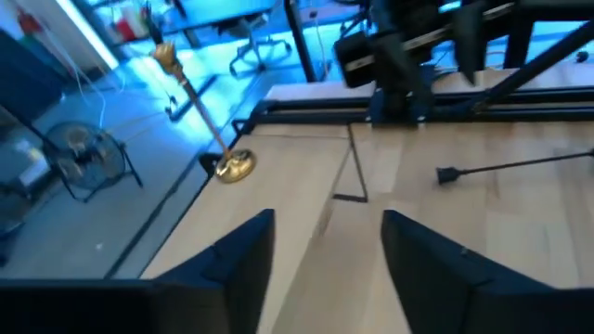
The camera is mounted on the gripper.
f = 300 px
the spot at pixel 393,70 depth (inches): 13
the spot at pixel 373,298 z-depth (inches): 16
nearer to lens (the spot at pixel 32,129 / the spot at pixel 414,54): spot at pixel 414,54
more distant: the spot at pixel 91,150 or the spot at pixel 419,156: spot at pixel 91,150
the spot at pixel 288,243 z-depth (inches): 13
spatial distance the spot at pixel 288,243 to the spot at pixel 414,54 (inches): 10
